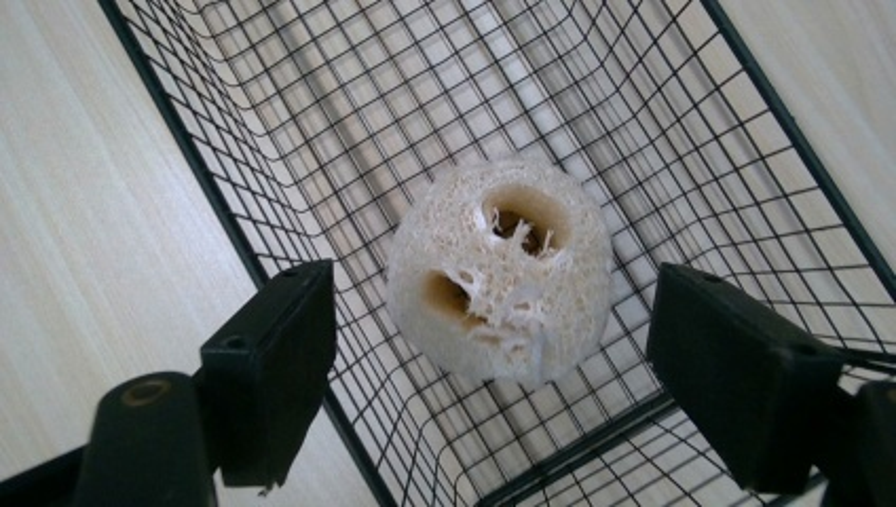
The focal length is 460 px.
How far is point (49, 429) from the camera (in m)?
0.20
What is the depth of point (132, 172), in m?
0.20
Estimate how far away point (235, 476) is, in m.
0.07
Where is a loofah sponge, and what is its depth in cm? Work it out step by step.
Location: (499, 290)
Opposite edges: (389, 272), (607, 272)
Size in the image = 607 − 389 = 218 px
True size ≈ 5.7 cm
Distance = focal length × true size / size in the image = 460 × 5.7 / 218 = 12.0 cm
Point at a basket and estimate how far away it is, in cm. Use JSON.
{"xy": [328, 100], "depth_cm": 20.4}
